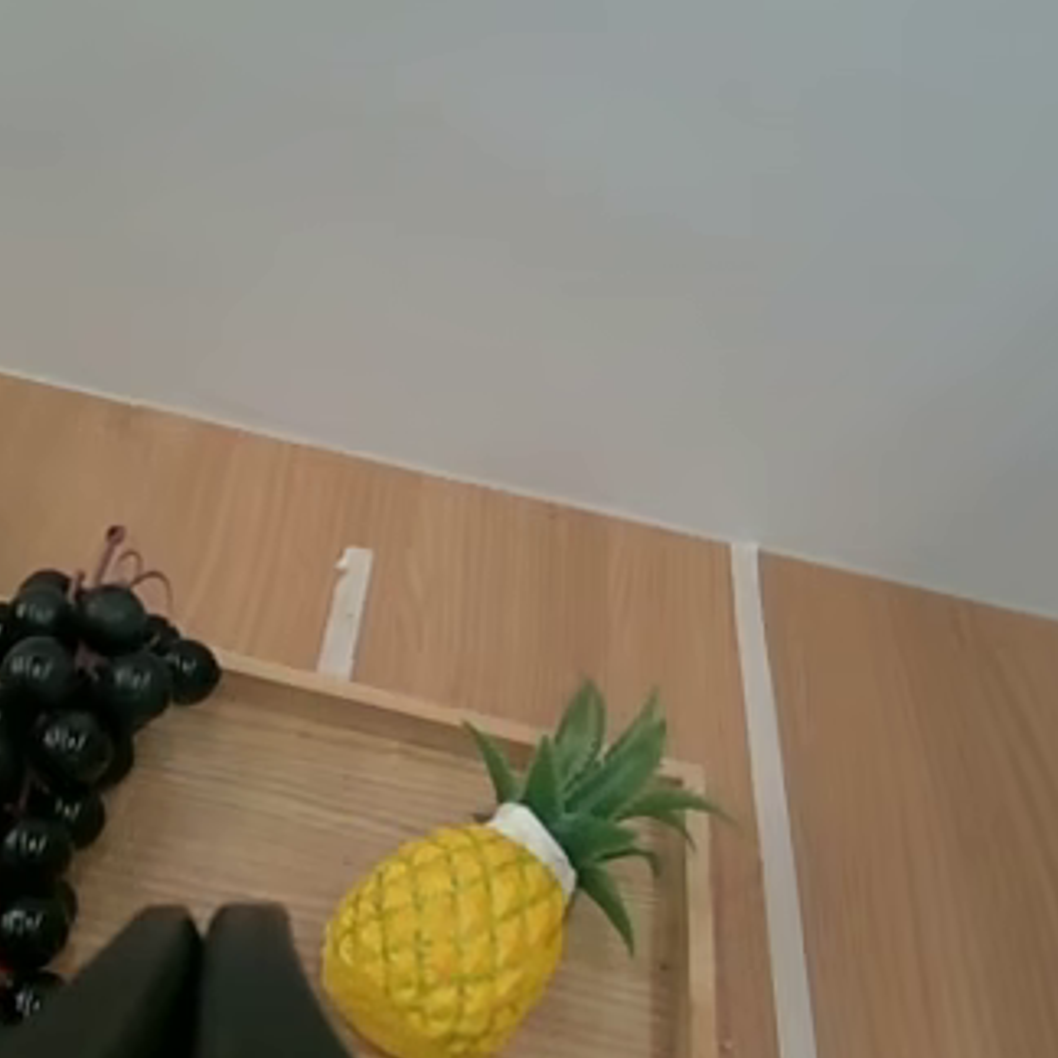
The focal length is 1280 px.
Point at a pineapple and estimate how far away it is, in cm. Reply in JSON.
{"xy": [445, 948], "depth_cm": 32.3}
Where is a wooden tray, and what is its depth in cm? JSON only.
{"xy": [269, 788], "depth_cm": 41.7}
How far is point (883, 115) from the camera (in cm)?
42.2
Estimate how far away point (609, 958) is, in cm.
39.4
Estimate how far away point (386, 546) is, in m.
0.520
